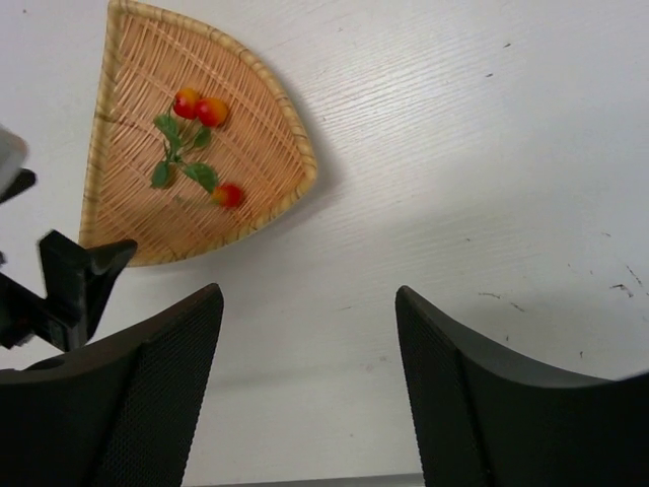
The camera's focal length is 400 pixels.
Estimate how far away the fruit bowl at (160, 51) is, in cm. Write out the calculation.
True size ~ 18.2 cm
Edges: (190, 255), (220, 31)
Apparent size = sqrt((220 - 190)**2 + (255 - 31)**2) = 226 px
Depth = focal length * true size / apparent size = 400 * 18.2 / 226 = 32.2 cm
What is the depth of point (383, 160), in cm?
31.3
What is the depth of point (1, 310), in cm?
20.9
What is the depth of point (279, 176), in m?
0.318
